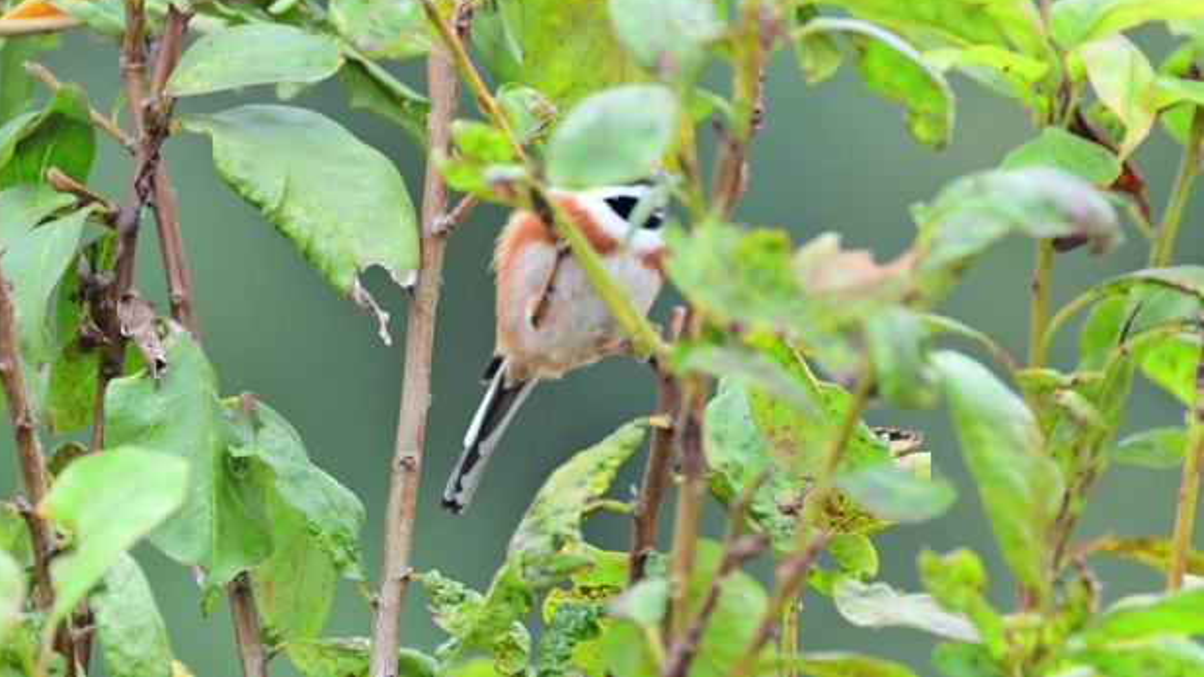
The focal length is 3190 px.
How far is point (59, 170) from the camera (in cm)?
90.6
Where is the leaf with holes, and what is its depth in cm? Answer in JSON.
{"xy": [319, 192], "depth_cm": 85.4}
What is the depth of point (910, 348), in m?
0.574
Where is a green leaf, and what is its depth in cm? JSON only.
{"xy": [205, 453], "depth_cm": 83.5}
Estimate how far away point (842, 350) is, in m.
0.584
